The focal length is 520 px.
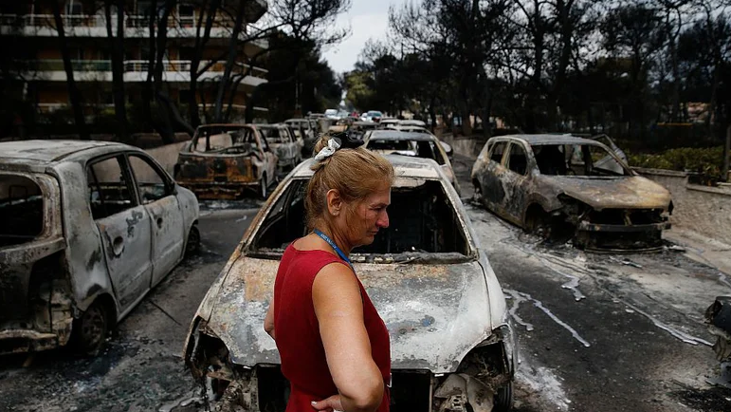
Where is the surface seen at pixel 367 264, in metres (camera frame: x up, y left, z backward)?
(-0.38, -0.01, -3.39)

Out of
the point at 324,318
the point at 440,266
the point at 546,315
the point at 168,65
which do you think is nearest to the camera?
the point at 324,318

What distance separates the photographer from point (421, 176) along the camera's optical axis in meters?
4.29

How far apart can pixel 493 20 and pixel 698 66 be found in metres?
8.30

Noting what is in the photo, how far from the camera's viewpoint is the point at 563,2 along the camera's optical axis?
707 inches

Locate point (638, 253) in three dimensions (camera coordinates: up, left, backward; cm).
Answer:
(-67, -384, -739)

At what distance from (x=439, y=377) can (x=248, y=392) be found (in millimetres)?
944

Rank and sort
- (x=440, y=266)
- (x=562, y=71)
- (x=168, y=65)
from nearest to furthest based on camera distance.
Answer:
(x=440, y=266), (x=562, y=71), (x=168, y=65)

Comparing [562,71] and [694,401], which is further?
[562,71]

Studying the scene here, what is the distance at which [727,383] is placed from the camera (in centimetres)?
392

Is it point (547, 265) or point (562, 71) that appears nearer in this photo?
point (547, 265)

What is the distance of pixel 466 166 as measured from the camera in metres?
20.9

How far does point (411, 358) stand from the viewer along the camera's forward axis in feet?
8.38

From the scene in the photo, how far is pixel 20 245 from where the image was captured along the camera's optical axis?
3668mm

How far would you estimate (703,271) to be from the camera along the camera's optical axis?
6801 millimetres

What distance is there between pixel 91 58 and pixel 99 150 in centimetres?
3724

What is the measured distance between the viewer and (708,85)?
68.3 ft

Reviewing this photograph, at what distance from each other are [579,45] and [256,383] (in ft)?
74.4

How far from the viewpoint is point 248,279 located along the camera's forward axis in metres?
3.18

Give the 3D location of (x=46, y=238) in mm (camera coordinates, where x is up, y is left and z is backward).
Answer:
(-234, 2276, -3732)

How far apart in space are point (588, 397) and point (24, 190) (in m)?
5.63

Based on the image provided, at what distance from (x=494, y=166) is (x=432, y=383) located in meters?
7.88
